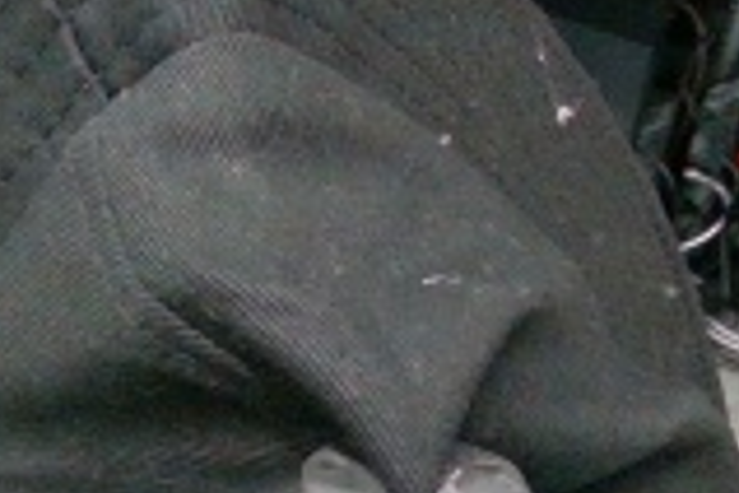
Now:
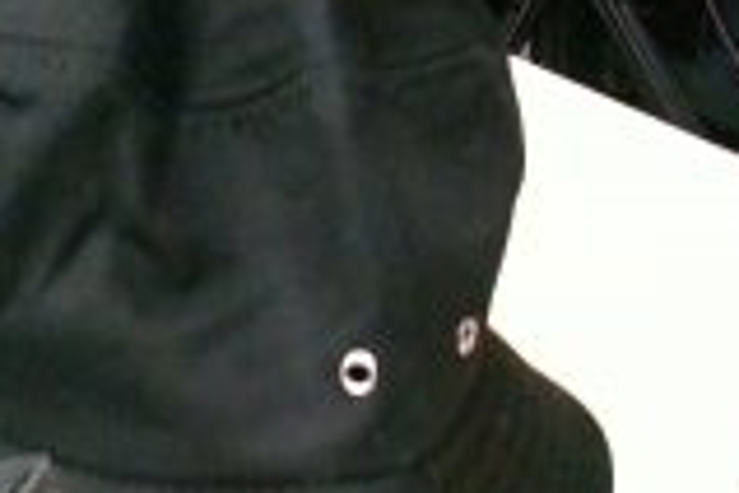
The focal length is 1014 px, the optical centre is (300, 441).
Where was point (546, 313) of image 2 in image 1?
hidden
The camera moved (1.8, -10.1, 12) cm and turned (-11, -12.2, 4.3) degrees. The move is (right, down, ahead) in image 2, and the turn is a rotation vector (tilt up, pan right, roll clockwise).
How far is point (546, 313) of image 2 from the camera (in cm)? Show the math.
Match in image 1: hidden, so can't triangulate
Estimated depth ≈ 46.5 cm
